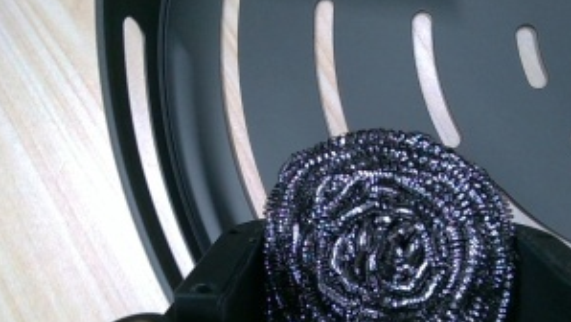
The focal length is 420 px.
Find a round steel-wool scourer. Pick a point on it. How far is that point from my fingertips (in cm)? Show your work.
Where the fingertips would meet: at (375, 242), depth: about 11.2 cm
Round steel-wool scourer: at (389, 257), depth: about 7.2 cm
Ahead = object depth - fingertip depth = 7.2 - 11.2 = -4.0 cm
Right of the fingertips: about -0.1 cm
Down from the fingertips: about 0.0 cm
Total distance = sqrt(ahead^2 + right^2 + down^2) = sqrt((-4.0)^2 + (-0.1)^2 + 0.0^2) = 4.0 cm
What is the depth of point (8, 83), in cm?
18.6
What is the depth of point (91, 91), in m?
0.18
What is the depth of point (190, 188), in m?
0.17
